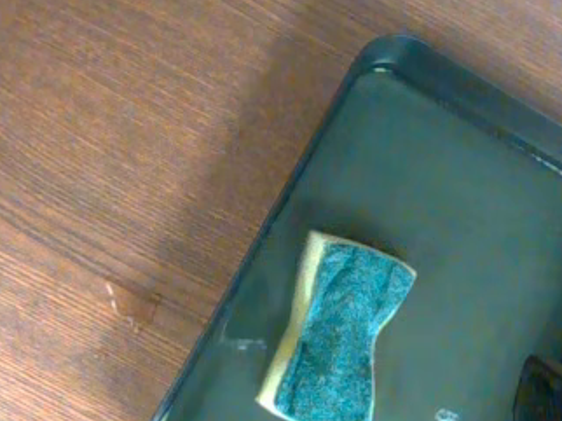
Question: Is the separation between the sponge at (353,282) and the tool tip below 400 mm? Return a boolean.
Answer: true

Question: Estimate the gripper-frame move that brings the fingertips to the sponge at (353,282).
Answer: 55 mm right, 91 mm down and 159 mm forward

